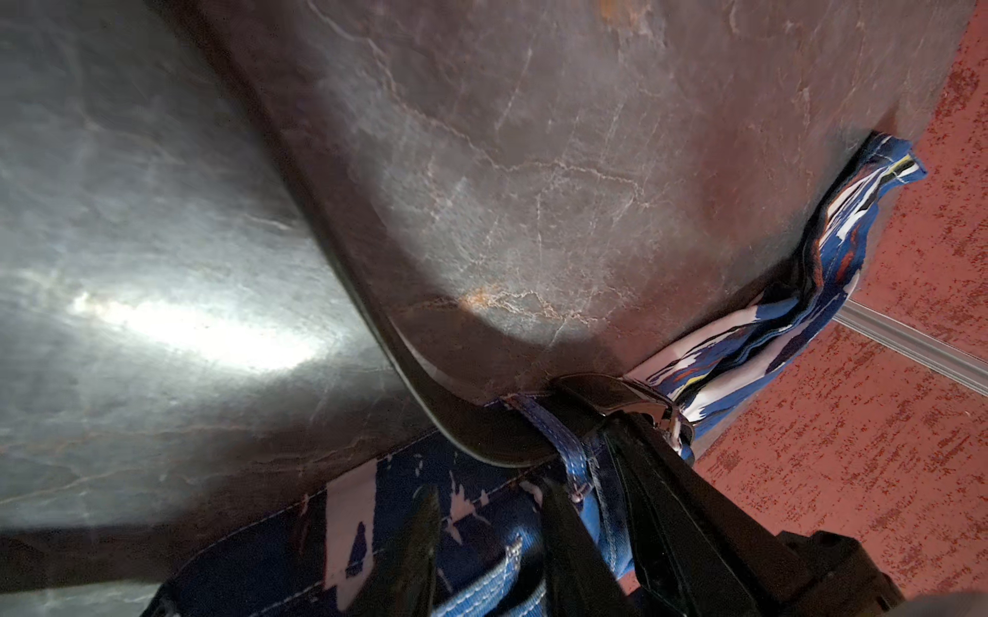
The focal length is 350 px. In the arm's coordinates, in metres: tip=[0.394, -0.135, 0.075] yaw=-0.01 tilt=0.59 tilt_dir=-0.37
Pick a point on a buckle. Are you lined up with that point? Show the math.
Buckle: pixel (657, 411)
Going straight down, the gripper lands at: (407, 357)
Error right in the picture ≈ 0.130 m
Error up in the picture ≈ -0.077 m
Picture right, in the arm's axes = (cos(yaw), sin(yaw)) = (cos(-0.01), sin(-0.01)) = (1.000, -0.010)
Picture up, in the arm's axes = (-sin(yaw), cos(yaw)) = (0.010, 1.000)
Move = error right × picture right + error up × picture up = 0.130 × (1.000, -0.010) + (-0.077) × (0.010, 1.000) = (0.129, -0.078) m
New position = tip + move = (0.394, -0.135) + (0.129, -0.078) = (0.523, -0.213) m
Distance to move = √(0.129² + (-0.078)²) = 0.151 m
Lined up (within 0.02 m)? 0.151 ≥ 0.02, so no
